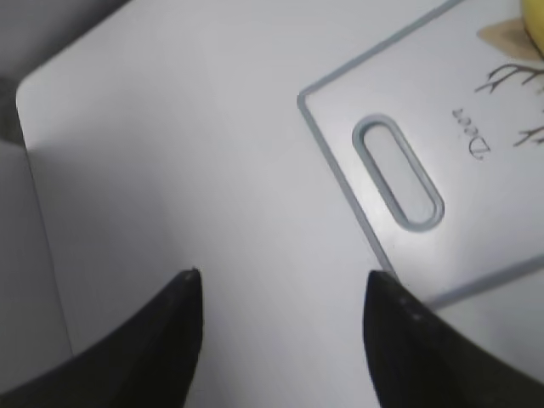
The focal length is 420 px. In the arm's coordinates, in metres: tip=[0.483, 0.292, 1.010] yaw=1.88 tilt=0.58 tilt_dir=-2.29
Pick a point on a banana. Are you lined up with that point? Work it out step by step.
Banana: pixel (535, 19)
Going straight down, the gripper lands at: (367, 261)
Error right in the image ≈ 0.123 m
Error up in the image ≈ 0.174 m
Image right, in the arm's axes = (cos(yaw), sin(yaw)) = (cos(1.88), sin(1.88)) = (-0.304, 0.953)
Image up, in the arm's axes = (-sin(yaw), cos(yaw)) = (-0.953, -0.304)
Move = error right × image right + error up × image up = 0.123 × (-0.304, 0.953) + 0.174 × (-0.953, -0.304) = (-0.203, 0.064) m
Goal = tip + move = (0.483, 0.292) + (-0.203, 0.064) = (0.280, 0.356) m
Distance to move = √((-0.203)² + 0.064²) = 0.213 m
Lined up (within 0.02 m)? 0.213 ≥ 0.02, so no
